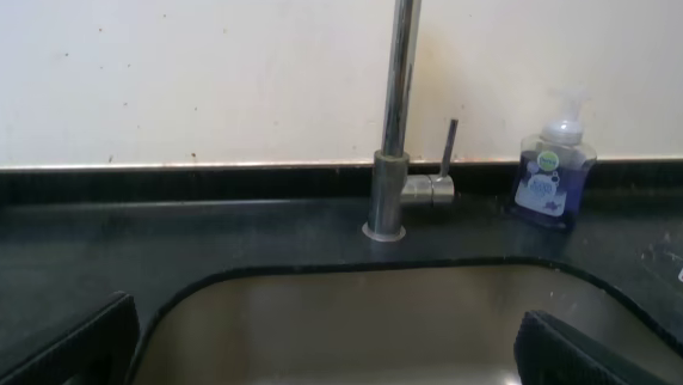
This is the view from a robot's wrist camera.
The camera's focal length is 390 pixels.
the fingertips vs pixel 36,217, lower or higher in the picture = lower
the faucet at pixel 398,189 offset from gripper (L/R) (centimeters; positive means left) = -7
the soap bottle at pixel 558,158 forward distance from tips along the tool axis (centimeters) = 34
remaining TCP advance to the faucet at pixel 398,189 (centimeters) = 29
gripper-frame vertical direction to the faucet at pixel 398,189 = down
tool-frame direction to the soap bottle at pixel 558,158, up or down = down
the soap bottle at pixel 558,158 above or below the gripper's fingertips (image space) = above
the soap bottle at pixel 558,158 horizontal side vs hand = right
